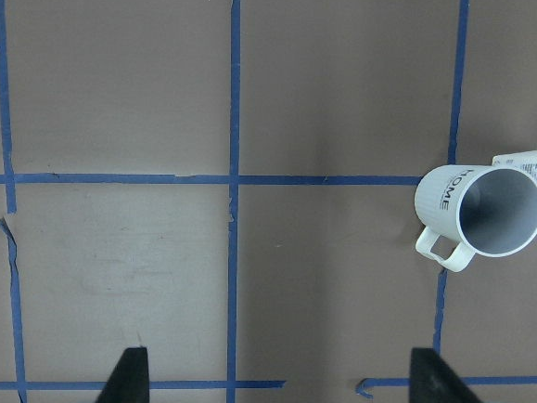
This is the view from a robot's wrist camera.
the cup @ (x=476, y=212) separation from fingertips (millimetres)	397
